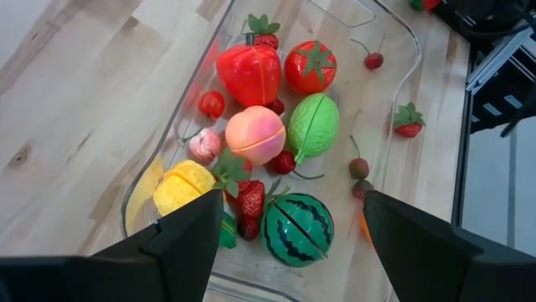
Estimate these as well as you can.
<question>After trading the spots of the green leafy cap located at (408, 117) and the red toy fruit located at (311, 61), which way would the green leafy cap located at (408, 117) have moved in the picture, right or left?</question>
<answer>left</answer>
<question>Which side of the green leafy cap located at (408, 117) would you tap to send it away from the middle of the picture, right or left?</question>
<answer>left</answer>
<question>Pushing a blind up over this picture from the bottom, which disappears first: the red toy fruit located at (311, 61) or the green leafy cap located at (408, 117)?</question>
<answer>the green leafy cap</answer>
